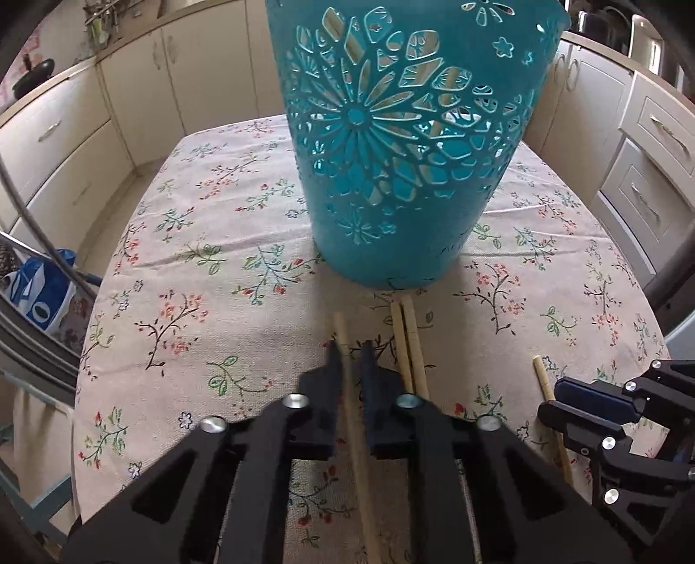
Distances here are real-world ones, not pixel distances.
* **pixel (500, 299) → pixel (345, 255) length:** 103 millimetres
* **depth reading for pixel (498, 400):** 115 millimetres
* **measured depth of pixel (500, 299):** 152 millimetres
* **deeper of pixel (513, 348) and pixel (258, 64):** pixel (258, 64)
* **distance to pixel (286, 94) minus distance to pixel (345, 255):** -58 millimetres
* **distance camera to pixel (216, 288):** 153 millimetres
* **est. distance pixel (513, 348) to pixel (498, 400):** 34 millimetres
